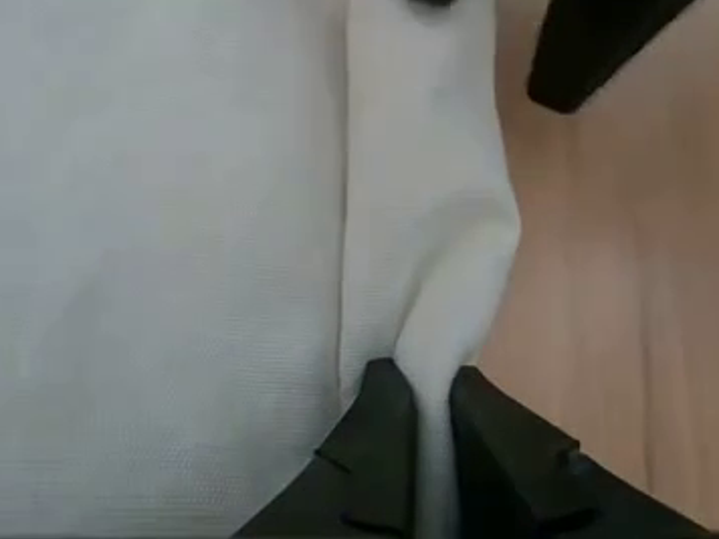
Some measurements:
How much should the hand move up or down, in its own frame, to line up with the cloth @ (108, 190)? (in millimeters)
Up by 35 millimetres.
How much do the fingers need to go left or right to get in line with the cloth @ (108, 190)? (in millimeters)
Left by 51 millimetres.
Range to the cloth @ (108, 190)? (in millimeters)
~106 millimetres.
